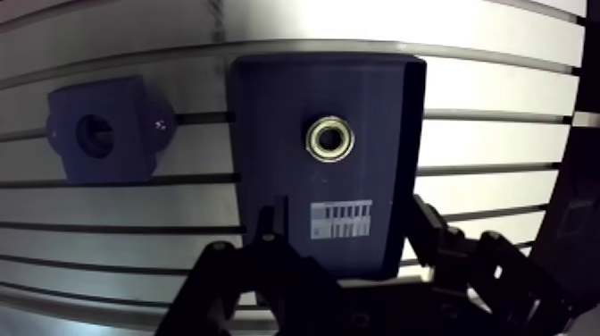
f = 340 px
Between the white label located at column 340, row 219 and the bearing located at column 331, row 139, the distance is 72 mm.
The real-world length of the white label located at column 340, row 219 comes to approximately 51 mm.
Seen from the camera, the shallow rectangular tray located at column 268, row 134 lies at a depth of 246 mm.
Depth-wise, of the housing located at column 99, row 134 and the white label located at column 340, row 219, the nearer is the housing.
